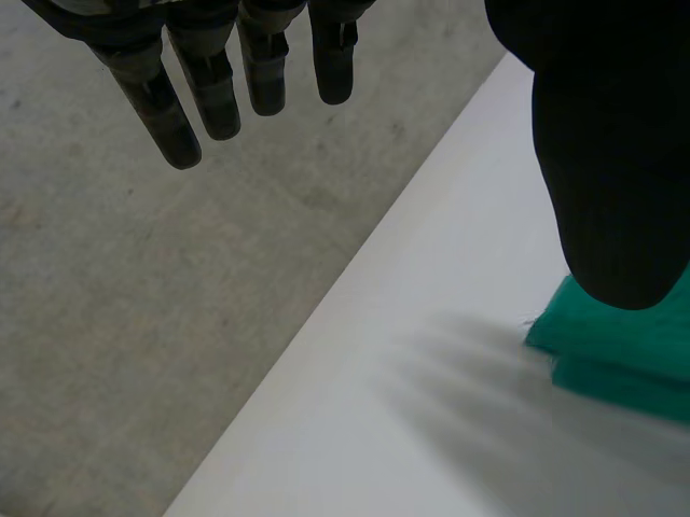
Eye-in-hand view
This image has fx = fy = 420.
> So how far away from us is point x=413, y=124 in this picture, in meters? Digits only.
0.723
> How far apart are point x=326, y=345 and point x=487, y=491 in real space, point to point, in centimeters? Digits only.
32.9
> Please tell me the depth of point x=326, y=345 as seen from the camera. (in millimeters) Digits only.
526
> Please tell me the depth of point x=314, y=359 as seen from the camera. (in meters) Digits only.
0.527
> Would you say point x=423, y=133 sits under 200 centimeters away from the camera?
Yes
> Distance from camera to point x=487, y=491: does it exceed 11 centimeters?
Yes
